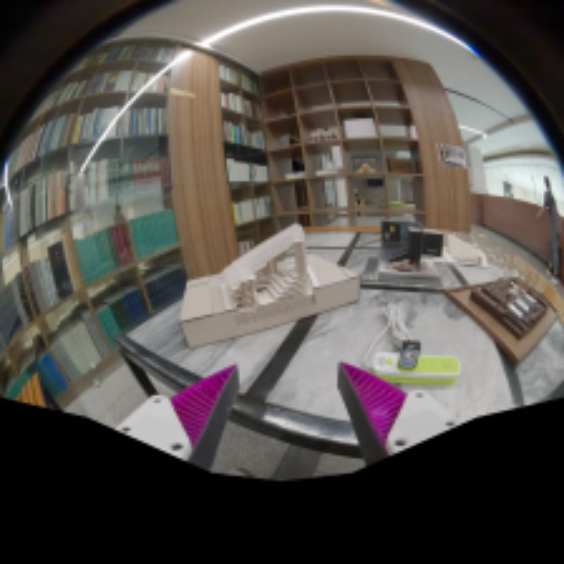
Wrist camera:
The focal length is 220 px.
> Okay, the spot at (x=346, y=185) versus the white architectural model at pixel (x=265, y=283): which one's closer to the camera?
The white architectural model at pixel (x=265, y=283)
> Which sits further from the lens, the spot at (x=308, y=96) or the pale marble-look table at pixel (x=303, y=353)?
The spot at (x=308, y=96)
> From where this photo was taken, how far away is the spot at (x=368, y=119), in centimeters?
Approx. 231.3 centimeters
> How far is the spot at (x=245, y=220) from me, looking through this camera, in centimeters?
Approx. 258.3 centimeters
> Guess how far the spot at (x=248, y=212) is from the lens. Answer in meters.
Approx. 2.610 meters
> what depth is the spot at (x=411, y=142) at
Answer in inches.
Approx. 86.6 inches
